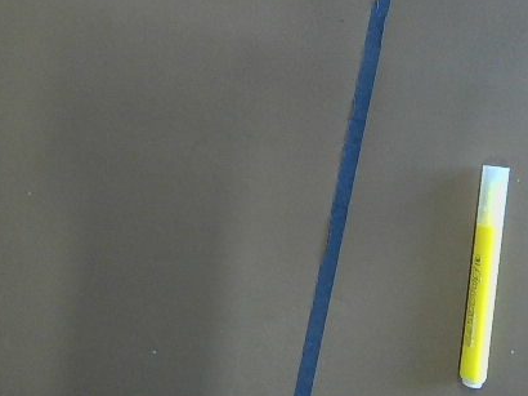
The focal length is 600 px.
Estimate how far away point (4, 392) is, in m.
0.360
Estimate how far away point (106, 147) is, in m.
0.355
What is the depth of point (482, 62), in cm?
35.7
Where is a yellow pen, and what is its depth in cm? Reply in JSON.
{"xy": [482, 277], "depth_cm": 35.4}
